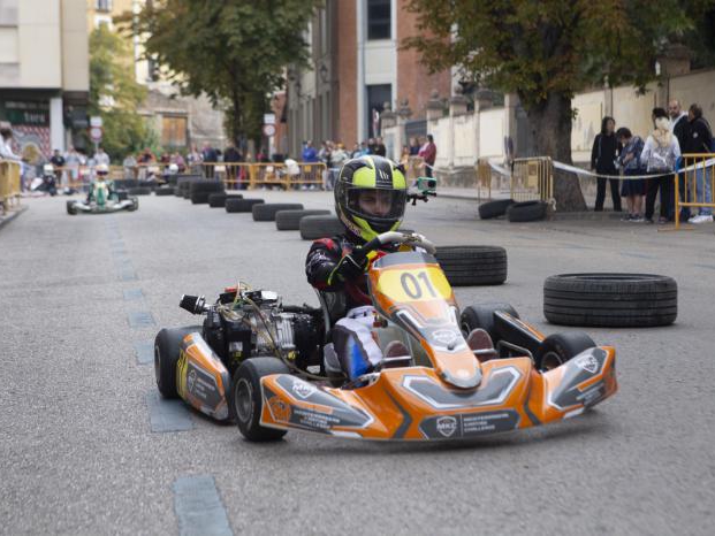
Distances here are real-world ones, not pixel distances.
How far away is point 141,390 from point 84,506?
2.30m

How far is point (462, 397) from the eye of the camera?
15.9ft

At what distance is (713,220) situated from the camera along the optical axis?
20737 millimetres

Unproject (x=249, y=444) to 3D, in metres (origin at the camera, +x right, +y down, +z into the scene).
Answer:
(-0.44, 0.71, 5.23)

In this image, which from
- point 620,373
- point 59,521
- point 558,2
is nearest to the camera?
point 59,521

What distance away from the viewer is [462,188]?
43117 mm

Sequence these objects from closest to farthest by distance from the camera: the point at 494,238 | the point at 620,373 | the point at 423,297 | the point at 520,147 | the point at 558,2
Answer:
1. the point at 423,297
2. the point at 620,373
3. the point at 494,238
4. the point at 558,2
5. the point at 520,147

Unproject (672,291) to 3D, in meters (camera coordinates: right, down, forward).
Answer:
(2.04, 0.15, 8.41)

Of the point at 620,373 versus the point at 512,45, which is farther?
the point at 512,45

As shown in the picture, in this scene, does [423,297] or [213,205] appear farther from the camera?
[213,205]

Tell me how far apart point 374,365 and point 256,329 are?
102 centimetres

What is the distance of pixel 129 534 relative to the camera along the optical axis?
402 cm

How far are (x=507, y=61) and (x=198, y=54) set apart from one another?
103 ft

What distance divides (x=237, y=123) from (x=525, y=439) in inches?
2025

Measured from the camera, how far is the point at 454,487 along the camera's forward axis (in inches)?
174

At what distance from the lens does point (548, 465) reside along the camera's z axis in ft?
15.4

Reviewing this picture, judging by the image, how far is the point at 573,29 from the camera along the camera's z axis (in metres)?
22.8

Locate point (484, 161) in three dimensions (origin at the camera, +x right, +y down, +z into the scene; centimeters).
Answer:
(310, -261, 3181)

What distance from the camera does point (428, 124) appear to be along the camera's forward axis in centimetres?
4740

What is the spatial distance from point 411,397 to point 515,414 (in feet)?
1.35

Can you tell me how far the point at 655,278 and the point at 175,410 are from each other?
3722 millimetres

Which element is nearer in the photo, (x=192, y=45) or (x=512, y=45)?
(x=512, y=45)

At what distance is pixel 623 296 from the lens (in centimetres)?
828
